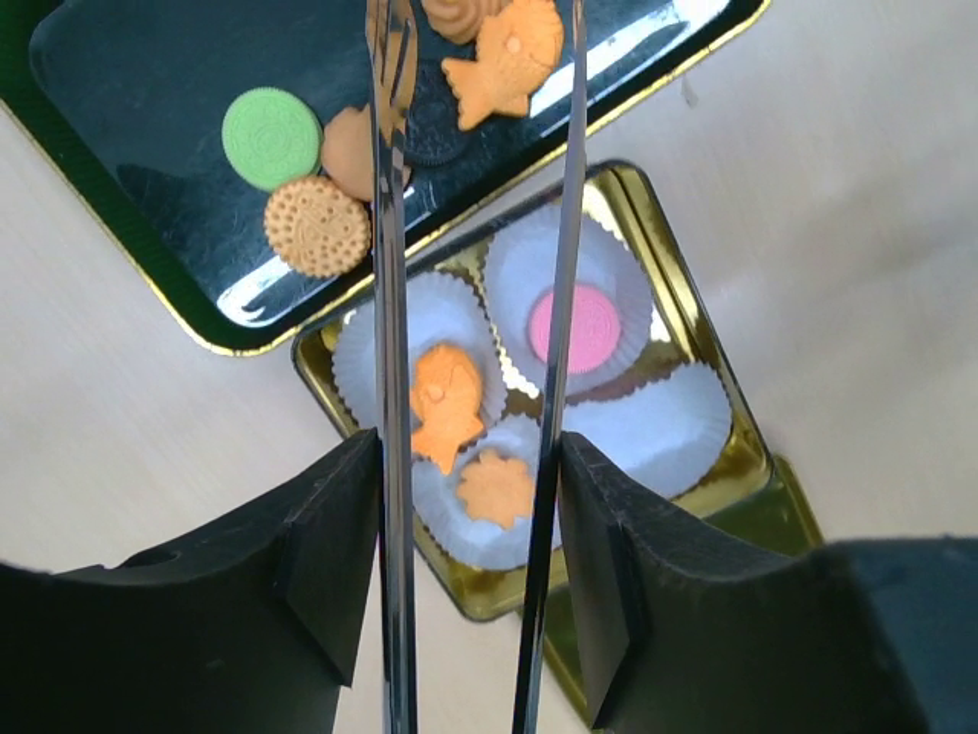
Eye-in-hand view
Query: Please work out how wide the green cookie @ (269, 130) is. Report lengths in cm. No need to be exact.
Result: It's about 5 cm across.
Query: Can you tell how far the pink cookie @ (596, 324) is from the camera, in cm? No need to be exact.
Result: It's 30 cm away.
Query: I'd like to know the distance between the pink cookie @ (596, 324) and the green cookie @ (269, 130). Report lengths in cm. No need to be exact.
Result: roughly 18 cm
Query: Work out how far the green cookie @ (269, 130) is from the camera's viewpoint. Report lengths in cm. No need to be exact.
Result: It's roughly 27 cm from the lens.
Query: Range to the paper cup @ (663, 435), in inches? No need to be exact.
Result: 12 in or so.
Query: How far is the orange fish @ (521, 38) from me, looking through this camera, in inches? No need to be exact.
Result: The depth is 10 in.
